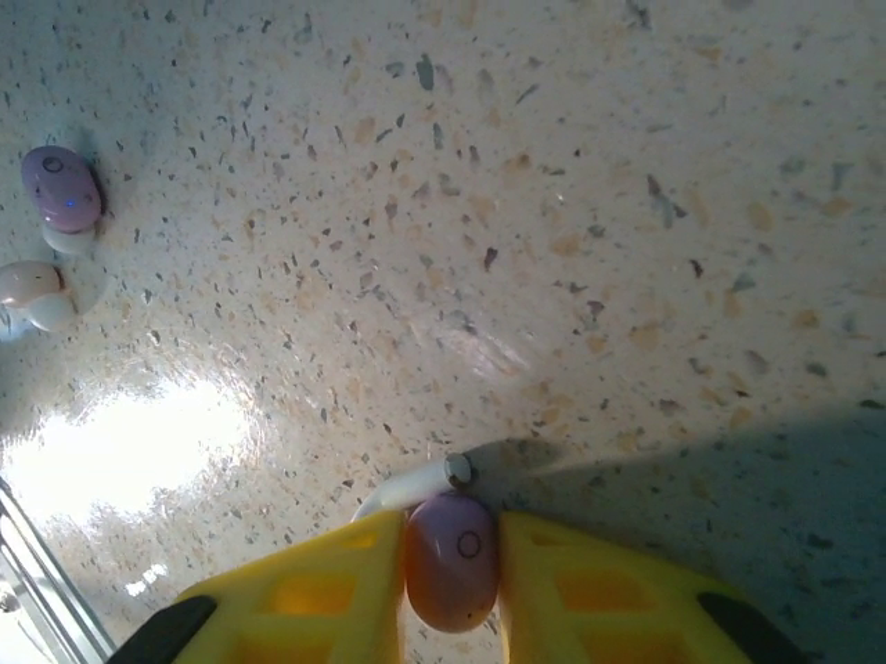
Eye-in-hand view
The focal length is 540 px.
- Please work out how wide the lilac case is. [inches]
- 0.6 inches
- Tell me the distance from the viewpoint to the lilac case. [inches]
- 5.3 inches
